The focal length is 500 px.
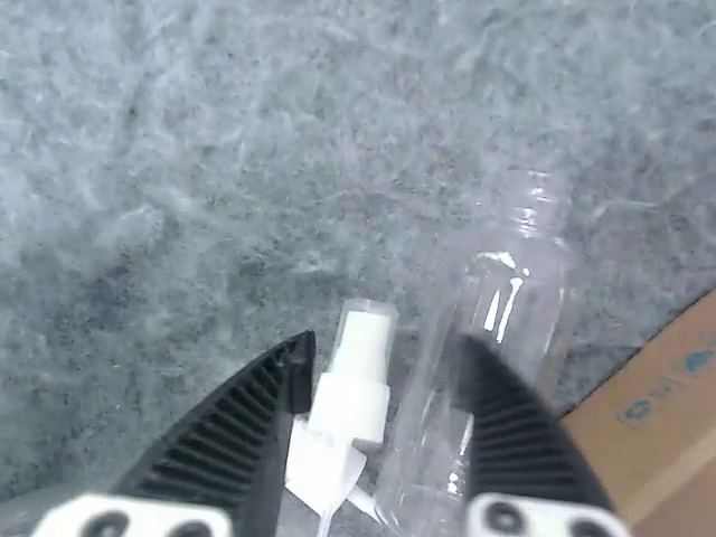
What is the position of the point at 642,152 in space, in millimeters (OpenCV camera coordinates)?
(95, -41, 176)

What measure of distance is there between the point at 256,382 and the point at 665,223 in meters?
0.15

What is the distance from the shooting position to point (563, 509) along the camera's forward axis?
76mm

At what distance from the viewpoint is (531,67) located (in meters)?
0.18

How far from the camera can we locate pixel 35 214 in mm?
173

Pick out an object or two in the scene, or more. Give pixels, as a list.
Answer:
- clear bottle (498,324)

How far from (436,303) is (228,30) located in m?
0.12

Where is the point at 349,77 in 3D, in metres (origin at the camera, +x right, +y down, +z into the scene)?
(-0.007, -0.066, 0.174)

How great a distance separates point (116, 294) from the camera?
17.3 centimetres

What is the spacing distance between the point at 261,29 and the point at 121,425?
0.472 ft

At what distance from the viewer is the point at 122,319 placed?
173 mm

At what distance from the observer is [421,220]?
17.5cm

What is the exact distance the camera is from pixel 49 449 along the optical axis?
0.17m

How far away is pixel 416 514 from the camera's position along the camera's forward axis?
0.584 feet

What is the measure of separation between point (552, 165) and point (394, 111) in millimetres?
58
